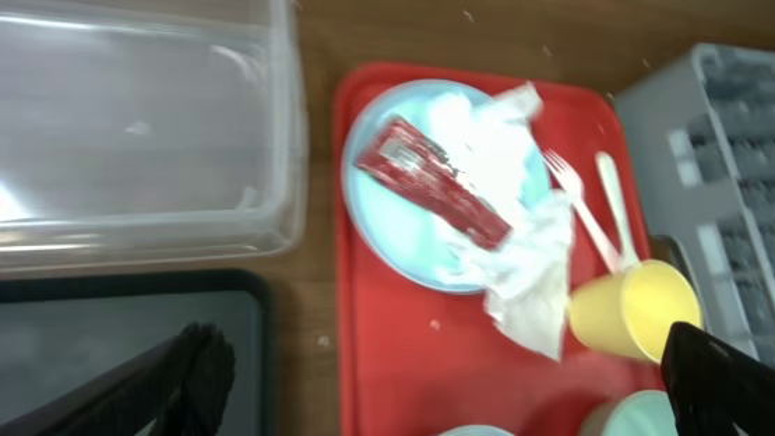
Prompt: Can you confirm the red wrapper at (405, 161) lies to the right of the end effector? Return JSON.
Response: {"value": false}

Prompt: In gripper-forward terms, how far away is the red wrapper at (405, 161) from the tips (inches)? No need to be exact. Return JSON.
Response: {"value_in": 11}

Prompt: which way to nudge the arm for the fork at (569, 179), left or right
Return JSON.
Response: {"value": "right"}

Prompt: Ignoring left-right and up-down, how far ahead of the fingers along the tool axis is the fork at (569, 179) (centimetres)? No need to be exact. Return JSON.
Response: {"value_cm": 32}

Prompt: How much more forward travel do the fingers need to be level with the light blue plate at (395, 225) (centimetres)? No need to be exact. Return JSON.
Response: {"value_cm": 24}

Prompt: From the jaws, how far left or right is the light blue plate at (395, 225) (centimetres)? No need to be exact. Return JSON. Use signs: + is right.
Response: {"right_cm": -4}

